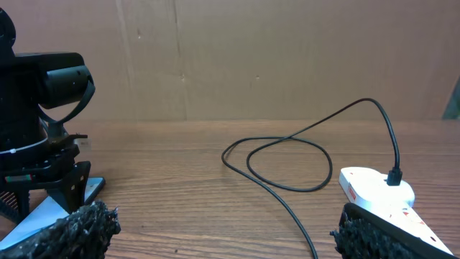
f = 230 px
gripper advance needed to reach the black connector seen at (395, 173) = 17.4 cm.
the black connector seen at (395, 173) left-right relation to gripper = Right.
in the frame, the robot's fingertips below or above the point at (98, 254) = Above.
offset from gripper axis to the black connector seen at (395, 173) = 21.2 cm right; 10.3 cm down.
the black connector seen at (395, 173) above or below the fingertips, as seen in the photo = Above.
